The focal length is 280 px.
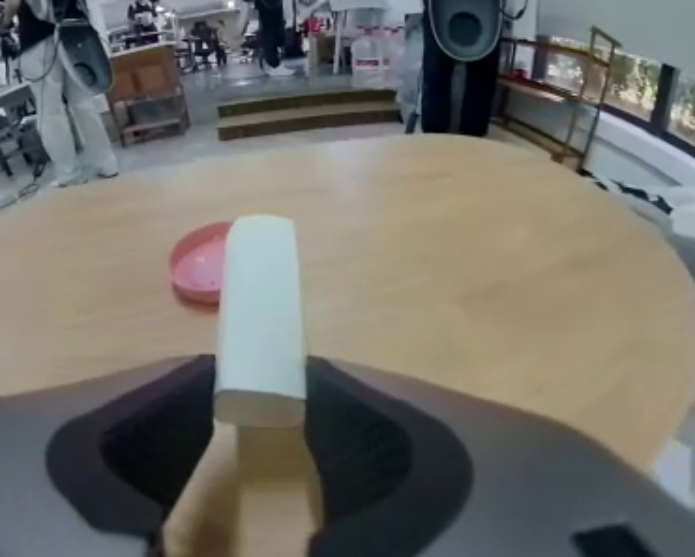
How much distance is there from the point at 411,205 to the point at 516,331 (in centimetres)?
15.9

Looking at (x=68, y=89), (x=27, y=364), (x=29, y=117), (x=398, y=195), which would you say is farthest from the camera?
(x=29, y=117)

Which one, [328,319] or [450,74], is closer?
[328,319]

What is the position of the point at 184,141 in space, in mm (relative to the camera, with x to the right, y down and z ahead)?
(-1161, -994, 1678)

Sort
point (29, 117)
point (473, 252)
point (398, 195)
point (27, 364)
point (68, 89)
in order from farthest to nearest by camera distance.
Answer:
point (29, 117) → point (68, 89) → point (398, 195) → point (473, 252) → point (27, 364)

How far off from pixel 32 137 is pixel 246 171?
3.07m

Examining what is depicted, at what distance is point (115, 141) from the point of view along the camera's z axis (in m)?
1.73

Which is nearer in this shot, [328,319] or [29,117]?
[328,319]

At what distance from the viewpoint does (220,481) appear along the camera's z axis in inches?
4.69

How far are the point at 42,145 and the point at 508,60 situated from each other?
12.558 ft

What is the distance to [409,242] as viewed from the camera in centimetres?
25.7

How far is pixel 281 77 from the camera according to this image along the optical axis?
233.3cm

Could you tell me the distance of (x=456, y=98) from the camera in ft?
4.34

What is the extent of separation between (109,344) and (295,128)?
1.99 meters

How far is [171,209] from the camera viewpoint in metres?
0.27

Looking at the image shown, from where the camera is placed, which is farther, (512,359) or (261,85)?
(261,85)

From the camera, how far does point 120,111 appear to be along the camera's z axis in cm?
152.8

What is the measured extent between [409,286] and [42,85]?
6.207 ft

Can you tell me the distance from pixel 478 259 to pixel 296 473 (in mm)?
208

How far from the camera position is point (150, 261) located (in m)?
0.21

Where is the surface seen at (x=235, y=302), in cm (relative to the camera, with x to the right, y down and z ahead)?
(-4.3, 1.1, 10.7)

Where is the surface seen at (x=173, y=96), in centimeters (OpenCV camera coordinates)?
(-134.4, -146.0, 168.5)

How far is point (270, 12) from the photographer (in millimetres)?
1842
